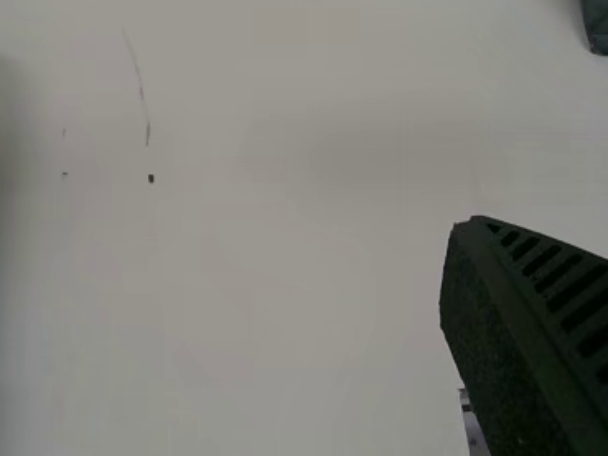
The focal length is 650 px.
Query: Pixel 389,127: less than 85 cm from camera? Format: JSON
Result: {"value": true}
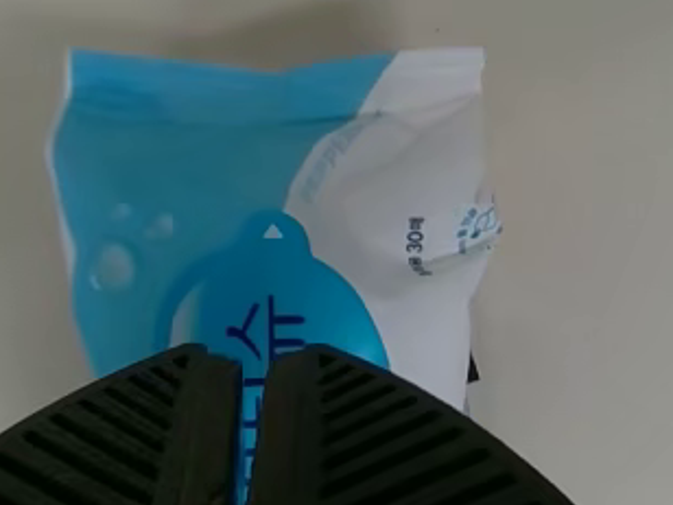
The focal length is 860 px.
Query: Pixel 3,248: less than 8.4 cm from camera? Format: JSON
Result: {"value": false}
